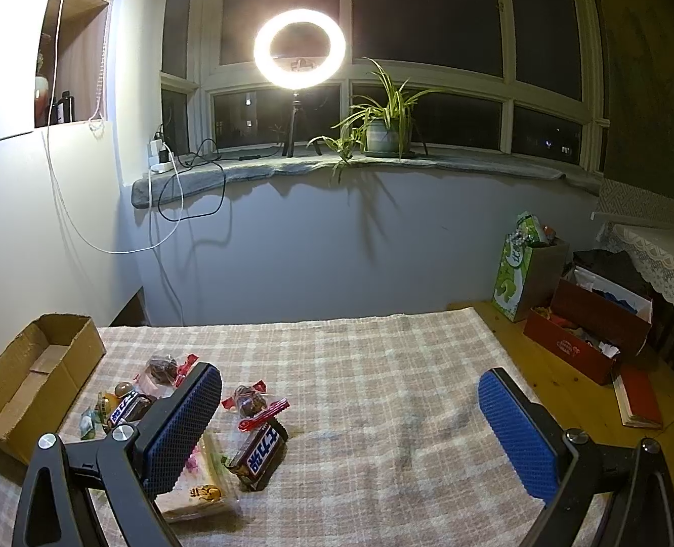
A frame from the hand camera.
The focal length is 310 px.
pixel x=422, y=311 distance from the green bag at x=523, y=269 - 34.3 centimeters.
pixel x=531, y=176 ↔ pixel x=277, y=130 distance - 117.3 centimeters.
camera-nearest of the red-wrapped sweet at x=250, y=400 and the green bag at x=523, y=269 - The red-wrapped sweet.
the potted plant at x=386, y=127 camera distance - 72.2 centimeters.
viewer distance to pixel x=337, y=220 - 81.5 centimeters.
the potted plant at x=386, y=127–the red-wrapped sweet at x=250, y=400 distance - 69.2 centimeters.
